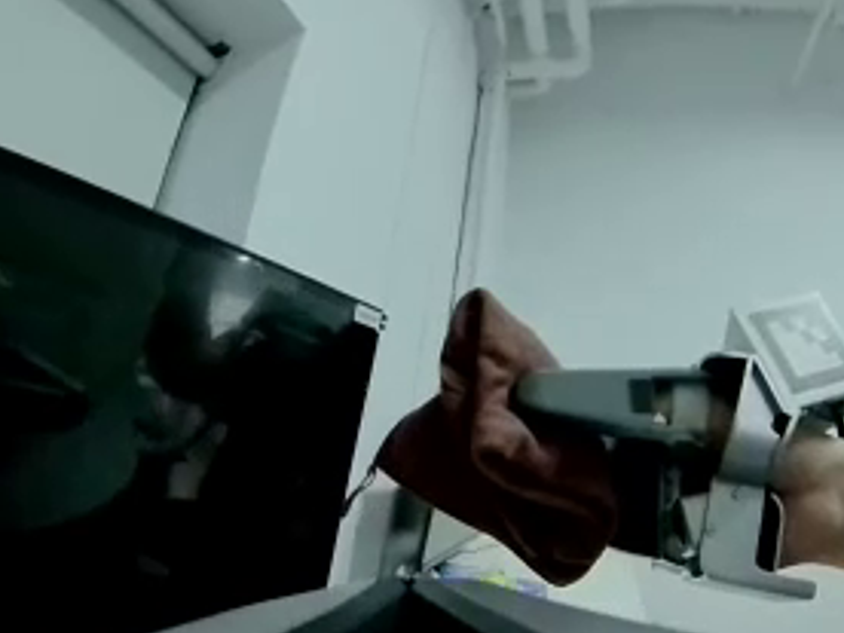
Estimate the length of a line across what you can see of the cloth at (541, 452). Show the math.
Real size ≈ 12.0 cm
Opposite edges: (440, 386), (617, 502)
Size in pixels = √((617 − 440)² + (502 − 386)²) = 212 px
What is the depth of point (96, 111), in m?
0.58
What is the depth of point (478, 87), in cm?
185.2
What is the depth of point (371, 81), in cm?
96.2
